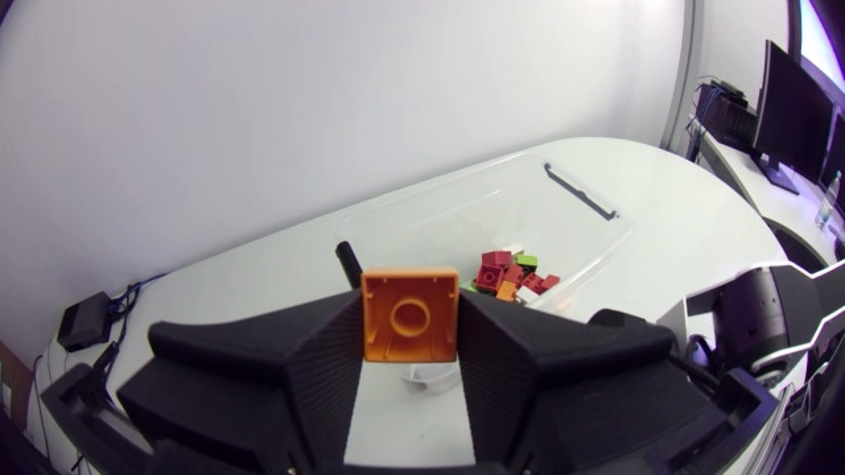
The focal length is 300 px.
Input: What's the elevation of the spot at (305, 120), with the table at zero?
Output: Approximately 20.4 cm
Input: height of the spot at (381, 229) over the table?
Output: Approximately 15.2 cm
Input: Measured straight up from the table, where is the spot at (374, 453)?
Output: Approximately 0.0 cm
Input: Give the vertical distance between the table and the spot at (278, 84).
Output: Approximately 28.4 cm
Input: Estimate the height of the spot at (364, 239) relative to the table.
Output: Approximately 14.9 cm
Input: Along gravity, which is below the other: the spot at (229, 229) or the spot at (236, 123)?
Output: The spot at (229, 229)
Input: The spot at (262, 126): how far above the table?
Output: Approximately 22.0 cm
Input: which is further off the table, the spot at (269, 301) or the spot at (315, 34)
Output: The spot at (315, 34)
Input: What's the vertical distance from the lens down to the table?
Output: Approximately 37.5 cm
